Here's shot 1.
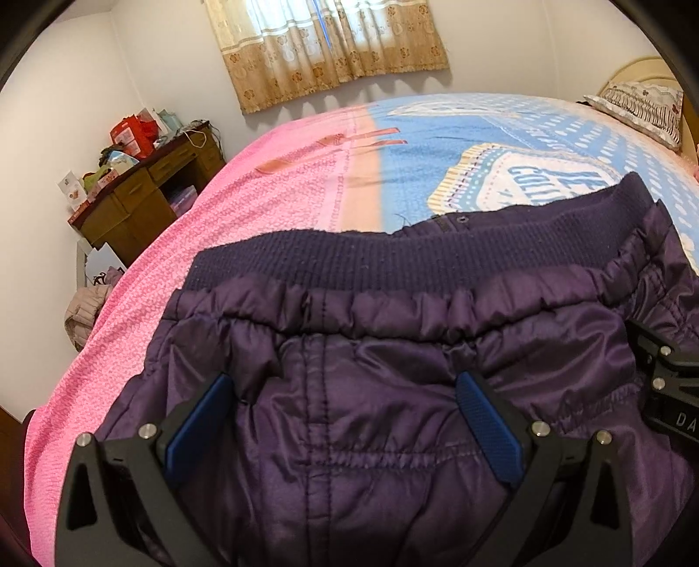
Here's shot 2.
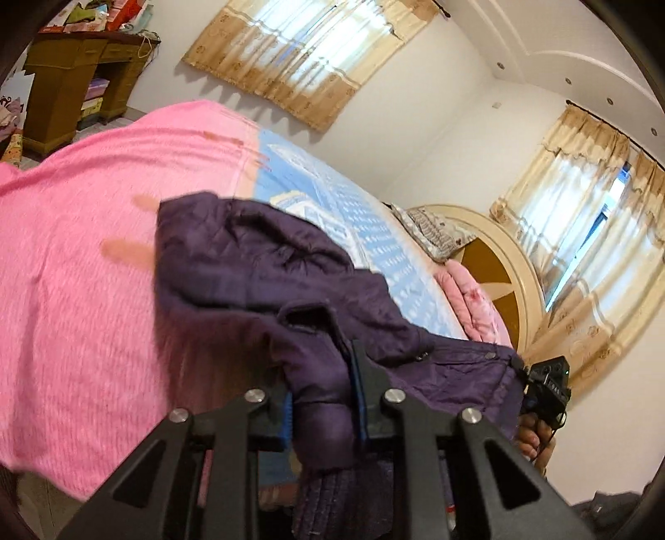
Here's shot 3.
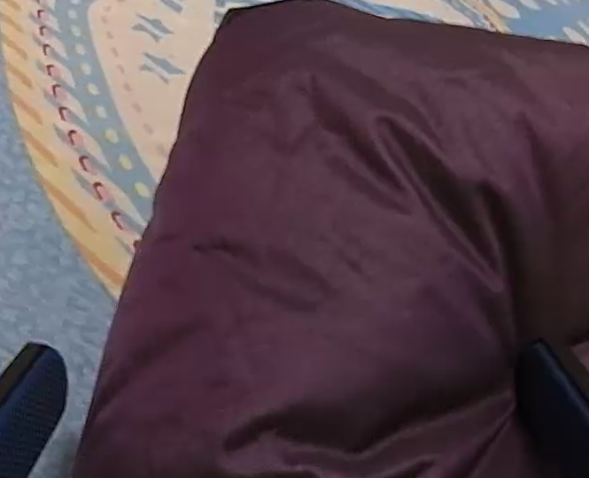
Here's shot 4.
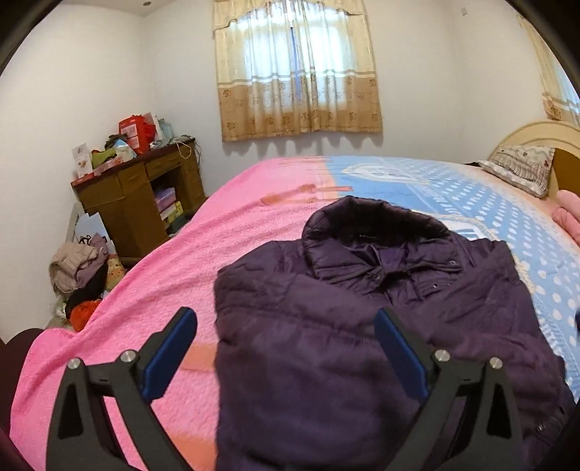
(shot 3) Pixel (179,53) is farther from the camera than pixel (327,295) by fourteen centimetres.
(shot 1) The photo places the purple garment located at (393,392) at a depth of nine centimetres.
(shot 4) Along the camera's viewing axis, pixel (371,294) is twenty-six centimetres out.
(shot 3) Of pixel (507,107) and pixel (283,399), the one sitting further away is pixel (507,107).
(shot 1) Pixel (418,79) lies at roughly one hundred twenty-nine centimetres from the camera.
